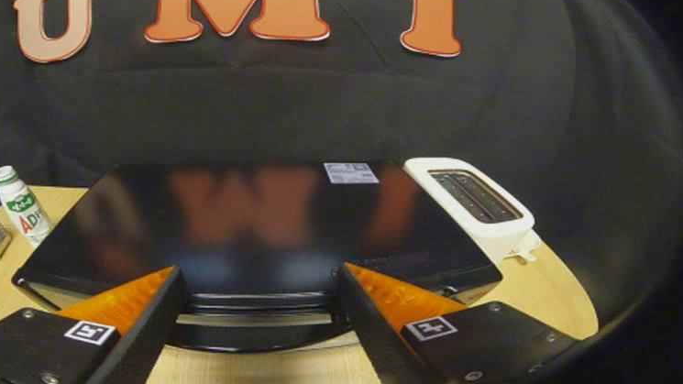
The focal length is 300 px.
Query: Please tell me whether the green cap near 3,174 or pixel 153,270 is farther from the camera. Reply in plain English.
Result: It would be the green cap near 3,174.
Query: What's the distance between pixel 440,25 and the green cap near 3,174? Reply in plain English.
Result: Roughly 0.88 m.
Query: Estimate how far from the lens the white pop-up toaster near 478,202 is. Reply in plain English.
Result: The camera is 0.42 m from the white pop-up toaster near 478,202.
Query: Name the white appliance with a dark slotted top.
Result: A toaster
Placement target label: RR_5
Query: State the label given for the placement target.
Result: The placement target label is RR_5.
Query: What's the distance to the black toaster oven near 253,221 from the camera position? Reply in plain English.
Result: It's 0.23 m away.
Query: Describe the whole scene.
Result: A glossy black appliance with a handle along its front sits on a light wooden table, with a white toaster to its right and a white and green container to its left. Two gripper fingers with orange inner parts reach in from the bottom. Behind the table hangs a dark cloth with large orange letters on it.
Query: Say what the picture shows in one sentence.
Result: A robot gripper is in front of a shiny black appliance on a wooden table, with a toaster and a small container beside it and a dark cloth behind.
